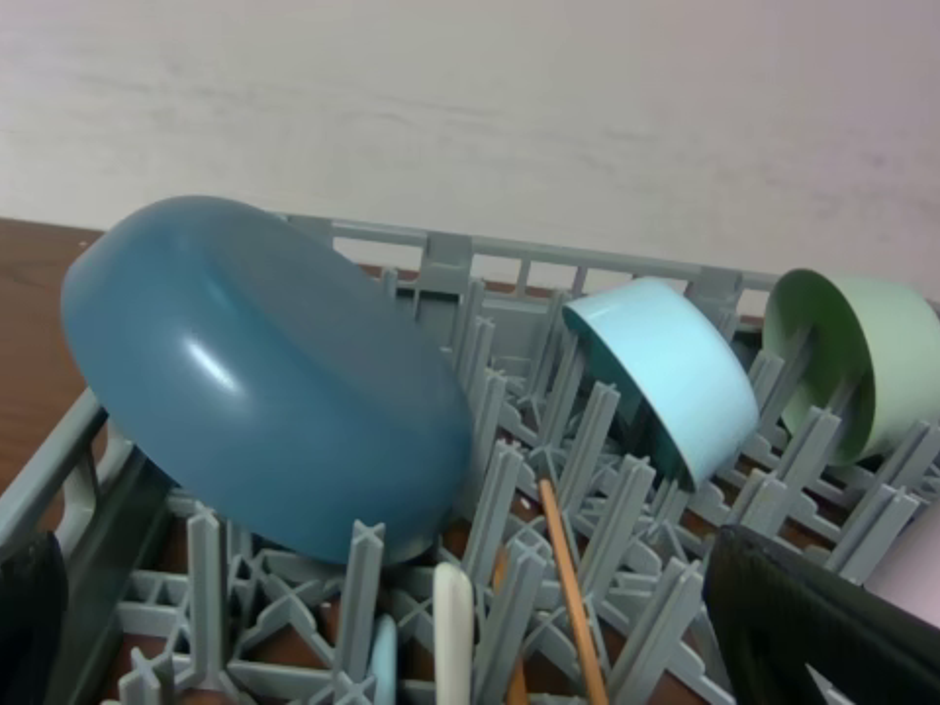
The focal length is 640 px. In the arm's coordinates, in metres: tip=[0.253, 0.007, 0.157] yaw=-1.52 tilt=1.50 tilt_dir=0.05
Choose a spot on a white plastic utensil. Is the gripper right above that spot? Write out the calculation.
White plastic utensil: at (453, 588)
Where the gripper would land: below the image
Error right in the image ≈ 0.041 m
Error up in the image ≈ 0.119 m
Image right, in the arm's axes = (cos(yaw), sin(yaw)) = (cos(-1.52), sin(-1.52)) = (0.051, -0.999)
Image up, in the arm's axes = (-sin(yaw), cos(yaw)) = (0.999, 0.051)
Move = error right × image right + error up × image up = 0.041 × (0.051, -0.999) + 0.119 × (0.999, 0.051) = (0.121, -0.035) m
Target = tip + move = (0.253, 0.007) + (0.121, -0.035) = (0.374, -0.028) m
Distance to move = √(0.121² + (-0.035)²) = 0.126 m
Lined up (within 0.02 m)? 0.126 ≥ 0.02, so no
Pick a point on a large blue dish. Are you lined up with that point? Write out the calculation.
Large blue dish: at (279, 388)
Where the gripper would land: below the image
Error right in the image ≈ -0.031 m
Error up in the image ≈ 0.112 m
Image right, in the arm's axes = (cos(yaw), sin(yaw)) = (cos(-1.52), sin(-1.52)) = (0.051, -0.999)
Image up, in the arm's axes = (-sin(yaw), cos(yaw)) = (0.999, 0.051)
Move = error right × image right + error up × image up = -0.031 × (0.051, -0.999) + 0.112 × (0.999, 0.051) = (0.110, 0.037) m
Target = tip + move = (0.253, 0.007) + (0.110, 0.037) = (0.363, 0.044) m
Distance to move = √(0.110² + 0.037²) = 0.116 m
Lined up (within 0.02 m)? 0.116 ≥ 0.02, so no
